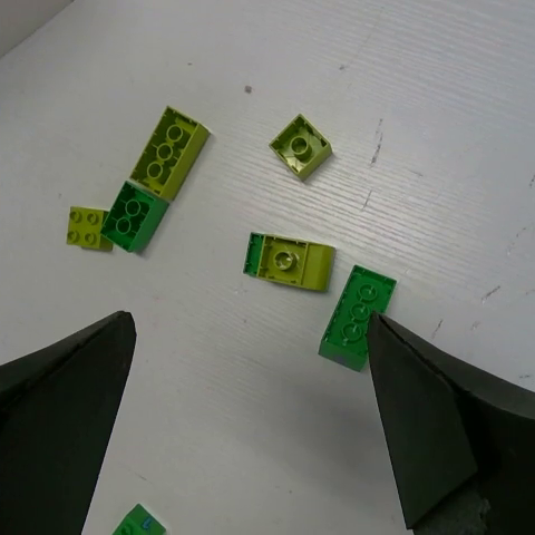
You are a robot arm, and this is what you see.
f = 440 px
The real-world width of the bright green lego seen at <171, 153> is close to 0.037 metres.
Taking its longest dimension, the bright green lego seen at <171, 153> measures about 0.062 metres.
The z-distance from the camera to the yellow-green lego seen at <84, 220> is 0.353 metres.
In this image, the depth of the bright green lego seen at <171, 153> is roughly 0.338 metres.
